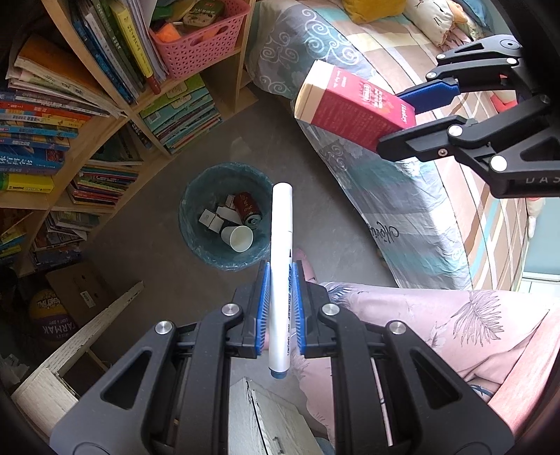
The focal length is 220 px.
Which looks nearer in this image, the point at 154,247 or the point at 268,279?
the point at 268,279

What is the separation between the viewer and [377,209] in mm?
610

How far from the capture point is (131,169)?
58.6cm

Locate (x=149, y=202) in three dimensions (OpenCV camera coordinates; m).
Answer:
(-0.466, -0.060, 0.662)

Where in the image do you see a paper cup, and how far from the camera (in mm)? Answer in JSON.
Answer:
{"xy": [238, 238], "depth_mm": 591}

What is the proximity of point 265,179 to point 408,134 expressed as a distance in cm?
41.8

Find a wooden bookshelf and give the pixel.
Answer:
(98, 136)

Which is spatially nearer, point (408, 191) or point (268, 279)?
point (268, 279)

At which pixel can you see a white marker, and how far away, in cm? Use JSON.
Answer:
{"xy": [280, 262], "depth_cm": 12.1}

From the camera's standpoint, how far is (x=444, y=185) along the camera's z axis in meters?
0.408

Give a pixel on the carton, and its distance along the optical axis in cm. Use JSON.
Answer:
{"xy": [353, 105], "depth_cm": 9.2}

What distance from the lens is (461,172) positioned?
0.435 metres

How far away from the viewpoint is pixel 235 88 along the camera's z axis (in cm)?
56.0

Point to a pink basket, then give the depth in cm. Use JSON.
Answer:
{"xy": [199, 45], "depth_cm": 27.0}

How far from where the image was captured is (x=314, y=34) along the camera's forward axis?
33.7 cm

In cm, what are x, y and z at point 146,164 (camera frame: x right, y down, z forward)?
(-47.7, -19.3, 64.0)

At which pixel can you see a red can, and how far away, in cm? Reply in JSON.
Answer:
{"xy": [246, 208], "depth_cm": 62.8}

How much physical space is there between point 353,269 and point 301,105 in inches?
33.28

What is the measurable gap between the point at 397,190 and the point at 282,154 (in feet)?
1.476

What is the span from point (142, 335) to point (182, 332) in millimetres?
858

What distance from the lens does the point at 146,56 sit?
8.89 inches

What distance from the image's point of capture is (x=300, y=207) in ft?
2.626

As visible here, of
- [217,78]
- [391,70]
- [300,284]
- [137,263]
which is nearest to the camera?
[300,284]
